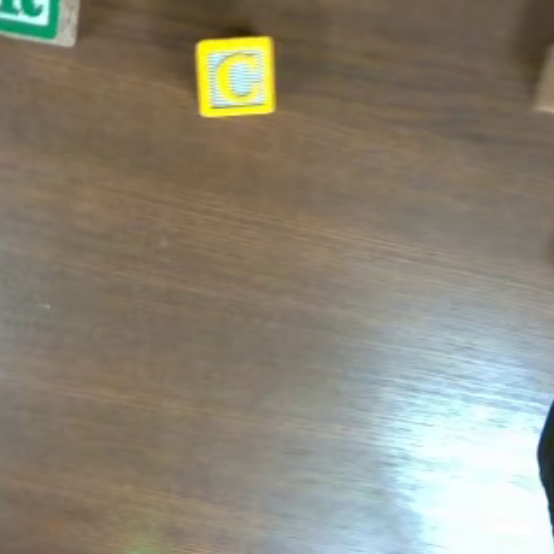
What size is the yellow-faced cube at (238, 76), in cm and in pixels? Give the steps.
True span ≈ 3.0 cm
Endpoints: (197, 78), (273, 75)
Span in pixels = sqrt((273 - 197)^2 + (78 - 75)^2) = 76 px
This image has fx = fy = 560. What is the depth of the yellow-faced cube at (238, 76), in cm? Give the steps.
Depth = focal length * true span / span in pixels = 560 * 3.0 / 76 = 22.1 cm
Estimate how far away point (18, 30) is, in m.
0.217
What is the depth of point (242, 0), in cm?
24.5
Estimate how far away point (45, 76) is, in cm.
25.2
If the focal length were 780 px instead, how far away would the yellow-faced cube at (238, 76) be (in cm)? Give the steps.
Depth = focal length * true span / span in pixels = 780 * 3.0 / 76 = 30.8 cm
